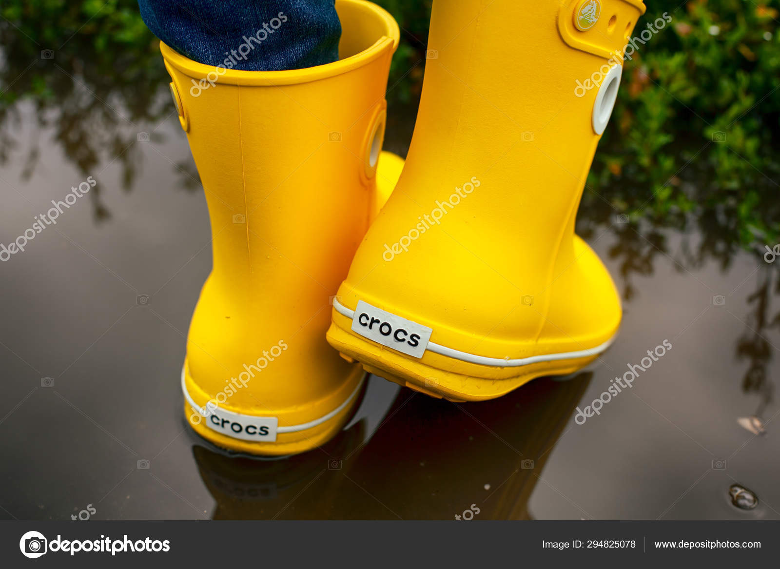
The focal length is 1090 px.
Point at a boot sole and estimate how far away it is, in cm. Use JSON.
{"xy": [446, 368], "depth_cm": 52.0}
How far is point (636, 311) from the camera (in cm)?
66.8
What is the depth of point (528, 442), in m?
0.60
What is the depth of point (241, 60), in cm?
47.5
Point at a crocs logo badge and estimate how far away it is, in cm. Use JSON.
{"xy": [242, 425], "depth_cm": 56.1}
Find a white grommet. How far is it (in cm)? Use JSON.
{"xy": [374, 142], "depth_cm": 54.3}
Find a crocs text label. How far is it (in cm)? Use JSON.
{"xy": [391, 329], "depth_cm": 51.6}
